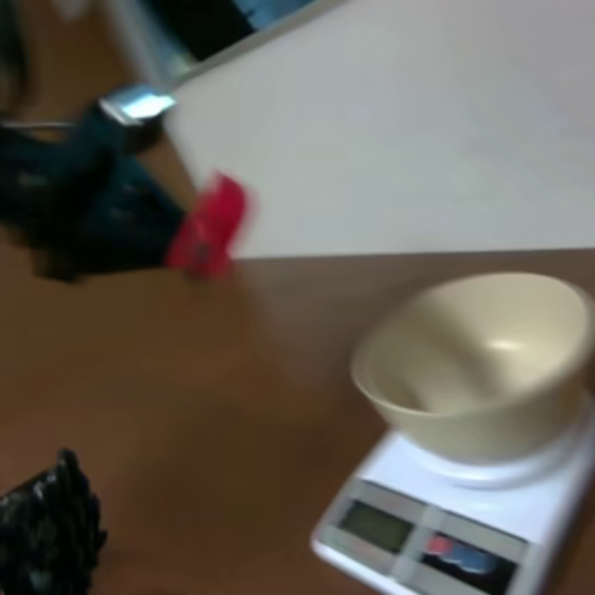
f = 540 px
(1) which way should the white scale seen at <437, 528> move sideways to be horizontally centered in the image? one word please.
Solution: Left
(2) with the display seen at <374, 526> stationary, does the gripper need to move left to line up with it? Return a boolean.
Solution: False
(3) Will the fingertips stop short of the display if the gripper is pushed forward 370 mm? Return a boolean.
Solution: False
